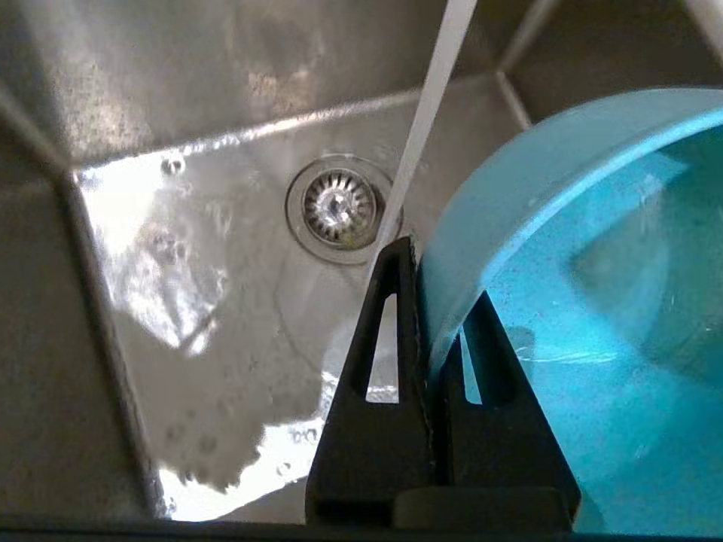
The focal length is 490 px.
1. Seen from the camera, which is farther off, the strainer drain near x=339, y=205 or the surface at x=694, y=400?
Looks like the strainer drain near x=339, y=205.
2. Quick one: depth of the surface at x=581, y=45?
About 44 centimetres.
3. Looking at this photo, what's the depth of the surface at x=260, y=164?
48 centimetres from the camera.
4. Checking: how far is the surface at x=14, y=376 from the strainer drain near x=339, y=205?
The distance is about 30 centimetres.
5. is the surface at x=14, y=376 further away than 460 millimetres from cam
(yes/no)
No
